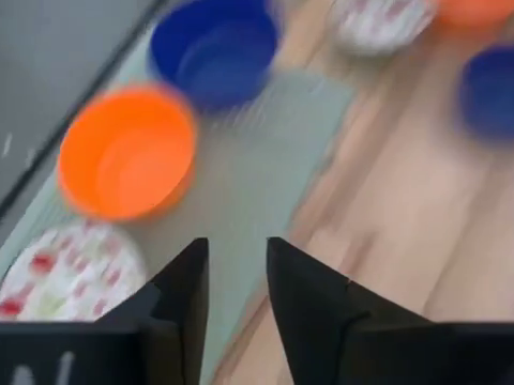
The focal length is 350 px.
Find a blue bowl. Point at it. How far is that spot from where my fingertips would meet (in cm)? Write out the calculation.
Where the fingertips would meet: at (240, 256), depth ≈ 11.0 cm
Blue bowl: at (213, 41), depth ≈ 34.2 cm
Ahead = object depth − fingertip depth = 34.2 − 11.0 = 23.2 cm
Right of the fingertips ≈ -0.5 cm
Down from the fingertips ≈ -17.2 cm
Total distance = √(ahead² + right² + down²) = √(23.2² + (-0.5)² + (-17.2)²) = 28.9 cm
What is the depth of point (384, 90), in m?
0.46
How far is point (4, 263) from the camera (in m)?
0.32
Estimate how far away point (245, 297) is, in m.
0.26
